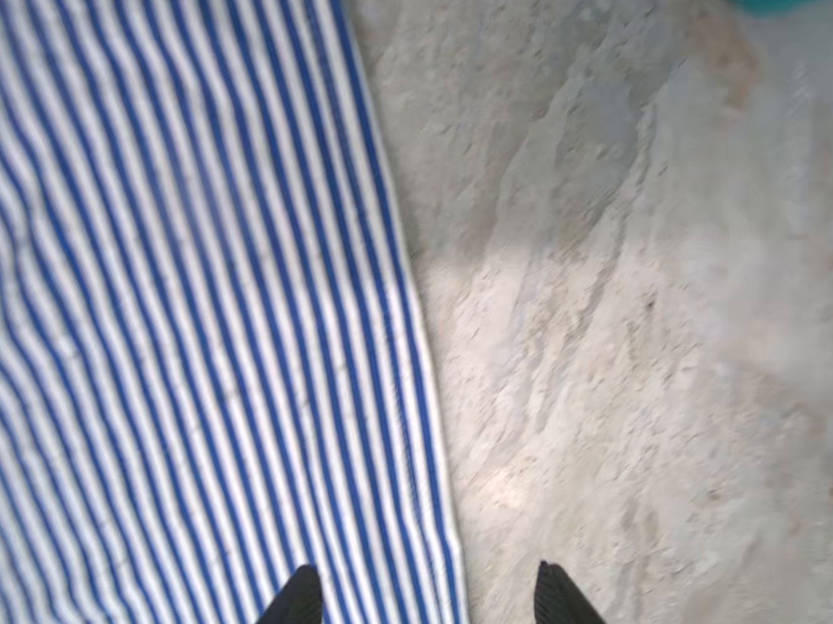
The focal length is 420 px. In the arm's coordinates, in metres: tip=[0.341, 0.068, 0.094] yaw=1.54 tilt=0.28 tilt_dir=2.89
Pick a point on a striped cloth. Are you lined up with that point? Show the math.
Striped cloth: at (126, 412)
Where the gripper would land: (407, 430)
Offset right in the image ~ -0.114 m
Offset up in the image ~ 0.011 m
Image right, in the arm's axes = (cos(yaw), sin(yaw)) = (cos(1.54), sin(1.54)) = (0.031, 1.000)
Image up, in the arm's axes = (-sin(yaw), cos(yaw)) = (-1.000, 0.031)
Move = offset right * image right + offset up * image up = -0.114 * (0.031, 1.000) + 0.011 * (-1.000, 0.031) = (-0.015, -0.114) m
Goal = tip + move = (0.341, 0.068) + (-0.015, -0.114) = (0.326, -0.046) m
Distance to move = sqrt((-0.015)**2 + (-0.114)**2) = 0.115 m
Lined up (within 0.02 m)? 0.115 >= 0.02, so no
